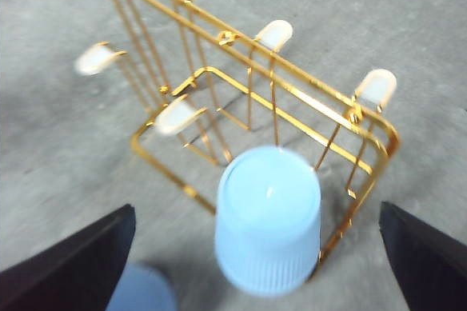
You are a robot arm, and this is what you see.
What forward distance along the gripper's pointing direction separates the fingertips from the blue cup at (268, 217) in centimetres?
5.5 centimeters in the pointing direction.
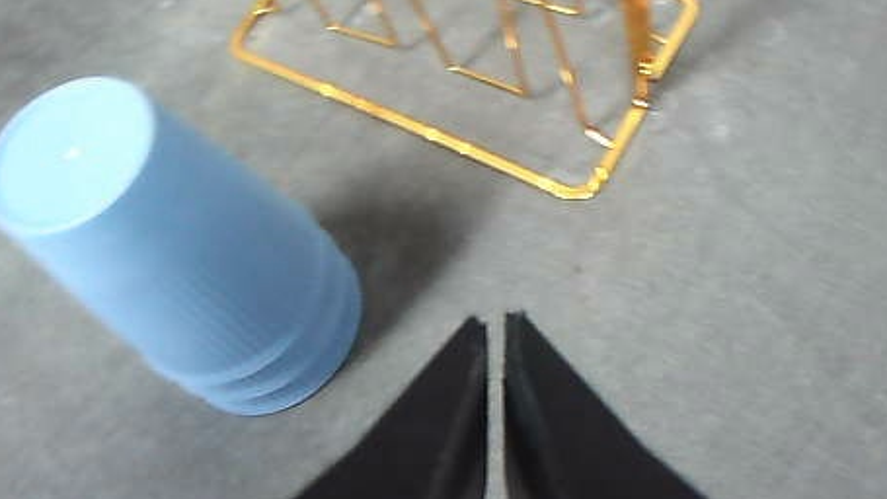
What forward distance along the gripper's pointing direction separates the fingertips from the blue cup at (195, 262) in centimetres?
15.5 centimeters in the pointing direction.
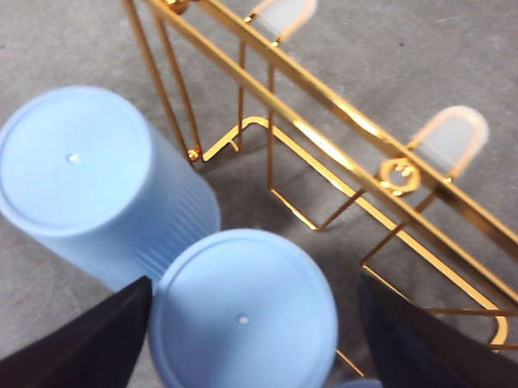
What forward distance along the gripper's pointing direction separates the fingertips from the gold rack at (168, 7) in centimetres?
4.3 centimeters in the pointing direction.
